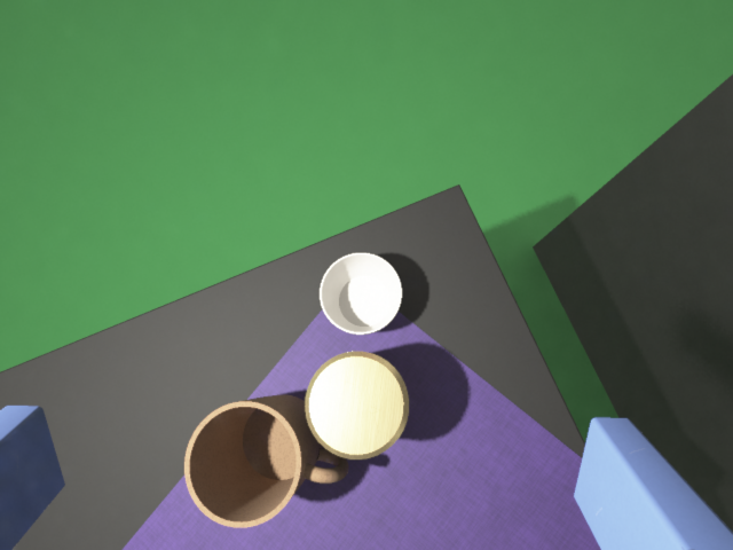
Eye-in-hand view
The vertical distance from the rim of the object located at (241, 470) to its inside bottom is 0.106 m.
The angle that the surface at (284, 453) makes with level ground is 0°.
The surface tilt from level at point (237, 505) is 90°.
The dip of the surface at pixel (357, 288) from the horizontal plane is 0°.
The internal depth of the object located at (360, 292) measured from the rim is 0.050 m.
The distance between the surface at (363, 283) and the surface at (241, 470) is 0.199 m.
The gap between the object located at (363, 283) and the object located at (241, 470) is 0.073 m.
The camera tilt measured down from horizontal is 78°.
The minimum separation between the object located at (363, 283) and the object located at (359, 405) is 0.016 m.
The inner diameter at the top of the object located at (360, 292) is 0.068 m.
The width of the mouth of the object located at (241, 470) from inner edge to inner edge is 0.075 m.
